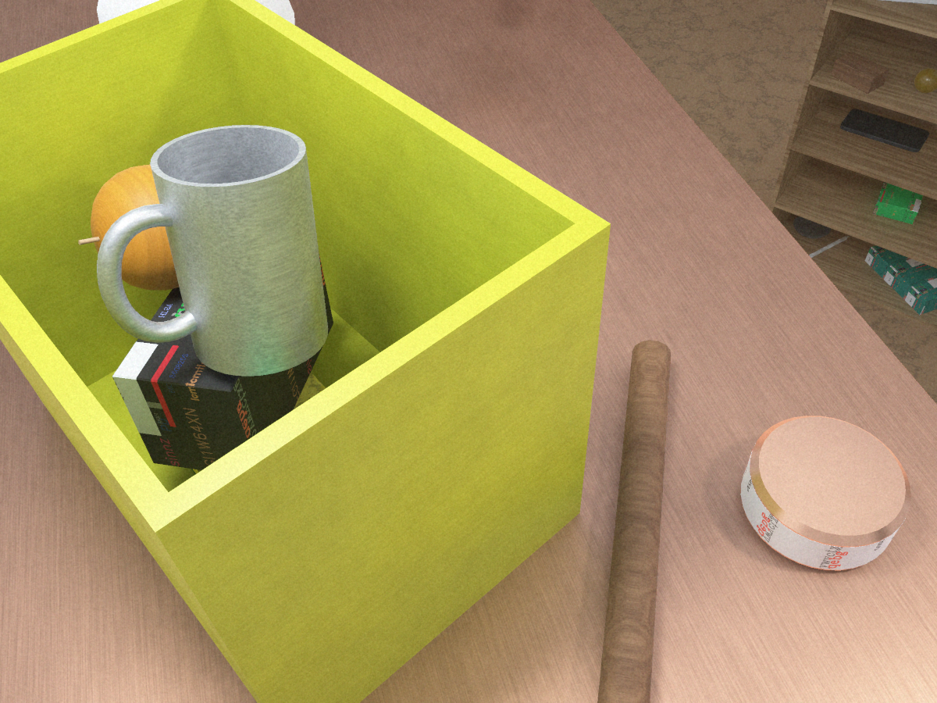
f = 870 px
Question: I'd like to know the distance between the spot at pixel (407,601) and the can at (824,492). Give it in meters. Round it. Tell me briefly.
Answer: Approximately 0.23 m.

Question: Can you estimate how far the spot at pixel (611,474) is from the mug at (230,250), in meters? Round it. Answer in a sentence.
Answer: That's roughly 0.27 m.

Question: Which of the two, the mug at (230,250) or the can at (824,492), is further from the camera? Answer in a sentence.
Answer: The can is farther.

